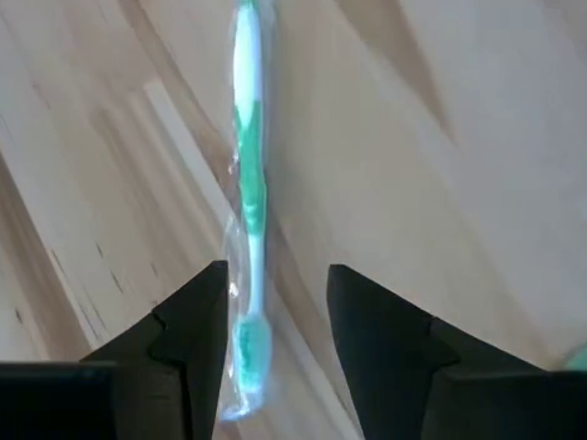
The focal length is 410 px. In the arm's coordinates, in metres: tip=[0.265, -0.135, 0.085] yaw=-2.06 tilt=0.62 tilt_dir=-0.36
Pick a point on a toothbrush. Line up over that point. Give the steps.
Toothbrush: at (252, 335)
Going straight down, the gripper lands at: (280, 303)
Offset right in the image ~ -0.012 m
Offset up in the image ~ -0.013 m
Image right, in the arm's axes = (cos(yaw), sin(yaw)) = (cos(-2.06), sin(-2.06)) = (-0.470, -0.883)
Image up, in the arm's axes = (-sin(yaw), cos(yaw)) = (0.883, -0.470)
Move = offset right * image right + offset up * image up = -0.012 * (-0.470, -0.883) + (-0.013) * (0.883, -0.470) = (-0.006, 0.017) m
New position = tip + move = (0.265, -0.135) + (-0.006, 0.017) = (0.259, -0.118) m
Length of the move = sqrt((-0.006)**2 + 0.017**2) = 0.018 m
Lined up before moving (within 0.02 m)? 0.018 < 0.02, so yes
